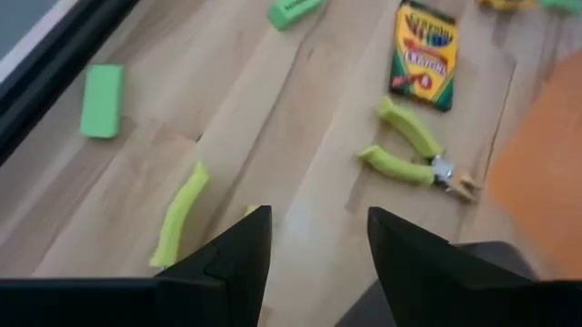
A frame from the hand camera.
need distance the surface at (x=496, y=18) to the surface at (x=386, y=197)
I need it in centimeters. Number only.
27.5
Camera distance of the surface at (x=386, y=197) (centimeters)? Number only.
26.5
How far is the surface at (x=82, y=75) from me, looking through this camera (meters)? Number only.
0.209
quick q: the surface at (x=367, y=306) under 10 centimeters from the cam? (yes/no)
No
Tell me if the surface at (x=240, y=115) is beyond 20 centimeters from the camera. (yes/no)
Yes
